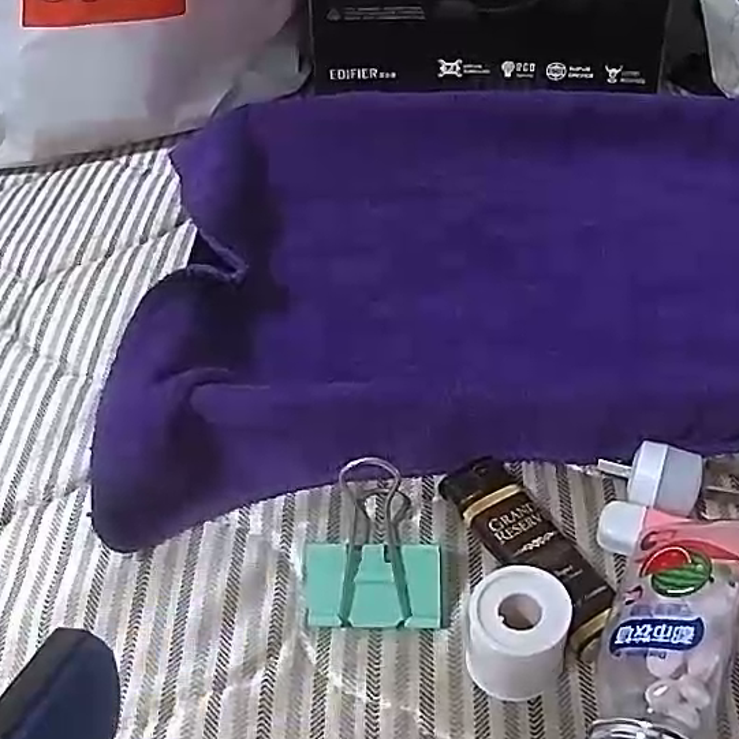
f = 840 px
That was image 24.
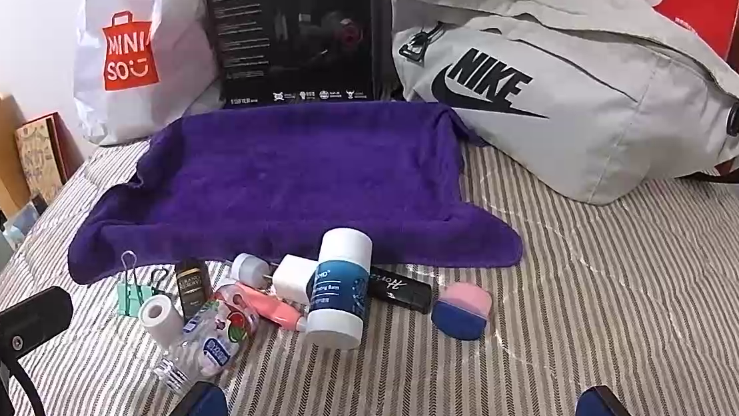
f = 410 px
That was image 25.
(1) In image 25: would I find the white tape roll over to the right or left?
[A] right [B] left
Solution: [B]
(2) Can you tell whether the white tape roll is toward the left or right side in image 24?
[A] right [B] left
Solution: [A]
